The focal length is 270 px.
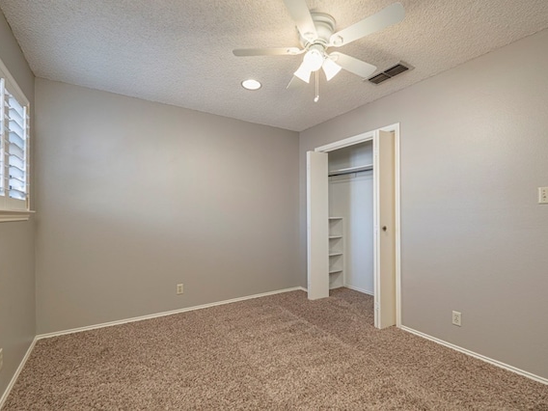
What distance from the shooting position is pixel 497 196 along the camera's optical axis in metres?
2.08

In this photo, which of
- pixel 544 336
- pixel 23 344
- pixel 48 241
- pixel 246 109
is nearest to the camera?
pixel 544 336

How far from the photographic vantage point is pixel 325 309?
3334 millimetres

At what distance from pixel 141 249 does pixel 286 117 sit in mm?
2405

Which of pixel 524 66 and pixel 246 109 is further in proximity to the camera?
pixel 246 109

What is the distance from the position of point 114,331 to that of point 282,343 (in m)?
1.68

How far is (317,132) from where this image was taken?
3.93m

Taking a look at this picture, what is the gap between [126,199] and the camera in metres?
3.00

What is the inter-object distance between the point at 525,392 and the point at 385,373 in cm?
87

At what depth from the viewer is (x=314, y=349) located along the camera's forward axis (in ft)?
7.70

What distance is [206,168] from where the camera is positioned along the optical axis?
3490 mm

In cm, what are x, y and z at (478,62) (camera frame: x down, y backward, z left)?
(-117, -218, -167)

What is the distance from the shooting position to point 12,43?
198cm

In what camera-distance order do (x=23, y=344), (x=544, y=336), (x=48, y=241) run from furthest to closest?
(x=48, y=241) → (x=23, y=344) → (x=544, y=336)

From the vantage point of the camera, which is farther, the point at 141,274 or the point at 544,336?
the point at 141,274

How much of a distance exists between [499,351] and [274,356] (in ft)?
5.73

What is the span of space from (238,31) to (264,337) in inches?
101

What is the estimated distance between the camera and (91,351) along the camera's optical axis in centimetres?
237

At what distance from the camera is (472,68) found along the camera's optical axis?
7.29 feet

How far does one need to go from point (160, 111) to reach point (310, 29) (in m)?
2.22

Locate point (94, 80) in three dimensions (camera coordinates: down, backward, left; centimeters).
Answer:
(-120, -267, 172)

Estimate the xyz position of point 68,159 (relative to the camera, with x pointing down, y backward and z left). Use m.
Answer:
(-0.45, -2.74, 2.01)
